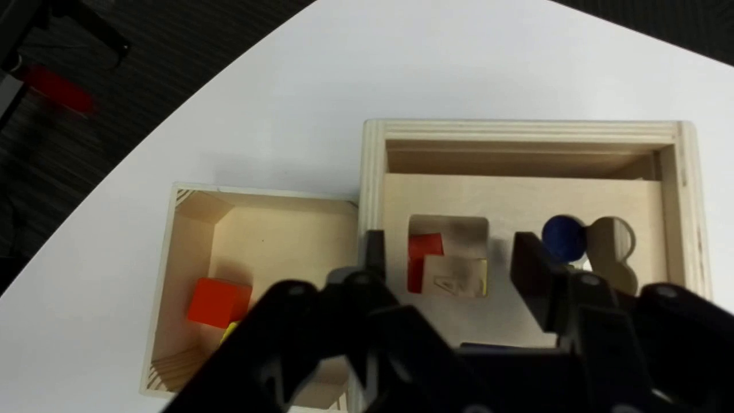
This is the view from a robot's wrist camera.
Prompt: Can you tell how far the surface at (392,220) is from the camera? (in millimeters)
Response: 190

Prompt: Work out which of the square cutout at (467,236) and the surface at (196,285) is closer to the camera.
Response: square cutout at (467,236)

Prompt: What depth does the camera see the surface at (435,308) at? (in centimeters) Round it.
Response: 18

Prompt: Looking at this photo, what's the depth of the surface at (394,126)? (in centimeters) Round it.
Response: 19

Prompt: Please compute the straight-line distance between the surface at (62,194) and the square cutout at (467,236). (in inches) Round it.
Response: 52

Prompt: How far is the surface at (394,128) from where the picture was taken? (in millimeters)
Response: 188

